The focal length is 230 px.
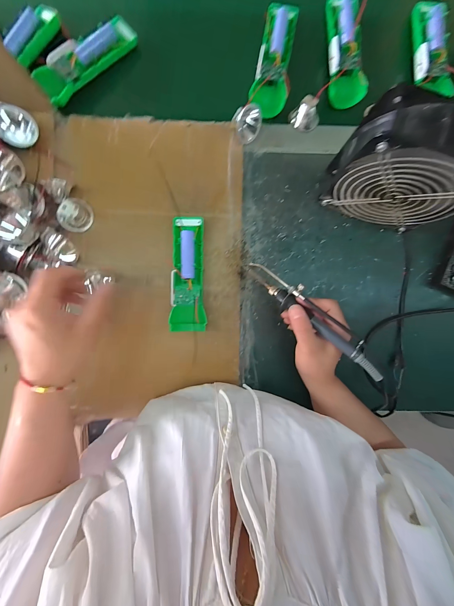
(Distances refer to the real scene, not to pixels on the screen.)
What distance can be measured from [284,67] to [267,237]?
0.224 meters

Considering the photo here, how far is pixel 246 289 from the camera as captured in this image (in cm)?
34.9

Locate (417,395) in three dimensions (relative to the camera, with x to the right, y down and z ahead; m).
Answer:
(0.419, 0.203, 0.505)

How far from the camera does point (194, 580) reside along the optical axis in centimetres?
14.7

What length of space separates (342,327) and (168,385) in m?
0.242

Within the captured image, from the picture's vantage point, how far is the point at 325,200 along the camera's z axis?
0.328 metres

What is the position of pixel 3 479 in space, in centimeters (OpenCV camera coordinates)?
(-21.6, 17.0, 22.2)

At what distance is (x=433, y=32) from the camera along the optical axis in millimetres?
294

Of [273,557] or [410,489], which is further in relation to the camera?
[410,489]

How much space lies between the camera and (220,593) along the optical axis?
0.462ft

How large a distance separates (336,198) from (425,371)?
364mm

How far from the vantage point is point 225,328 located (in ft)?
1.128

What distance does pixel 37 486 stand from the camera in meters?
0.231

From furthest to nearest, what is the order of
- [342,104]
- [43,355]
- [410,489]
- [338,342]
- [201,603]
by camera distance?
[342,104] > [338,342] > [43,355] > [410,489] > [201,603]

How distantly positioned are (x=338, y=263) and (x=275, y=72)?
0.275m

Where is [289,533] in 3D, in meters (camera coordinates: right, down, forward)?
(0.046, 0.170, 0.169)

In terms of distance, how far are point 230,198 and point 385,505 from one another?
367 millimetres

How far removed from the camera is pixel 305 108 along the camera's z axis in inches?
12.52

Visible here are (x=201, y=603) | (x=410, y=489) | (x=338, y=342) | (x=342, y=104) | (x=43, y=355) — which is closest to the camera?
(x=201, y=603)

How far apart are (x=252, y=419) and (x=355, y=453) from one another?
10.4 centimetres

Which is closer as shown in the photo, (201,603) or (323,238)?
(201,603)

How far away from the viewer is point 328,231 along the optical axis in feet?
1.123

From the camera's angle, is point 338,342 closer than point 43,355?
No
